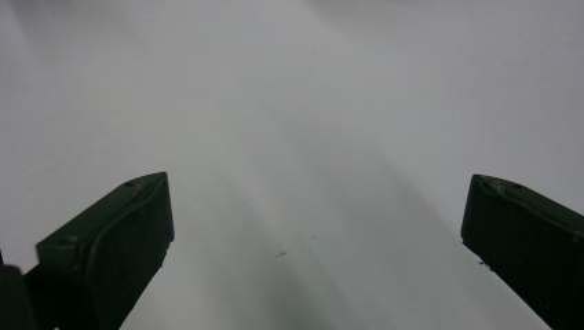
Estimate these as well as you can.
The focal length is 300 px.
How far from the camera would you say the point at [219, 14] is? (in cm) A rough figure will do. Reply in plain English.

25 cm or so.

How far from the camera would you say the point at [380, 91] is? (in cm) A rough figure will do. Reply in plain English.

21 cm or so.

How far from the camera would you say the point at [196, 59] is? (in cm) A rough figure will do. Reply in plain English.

22 cm or so.

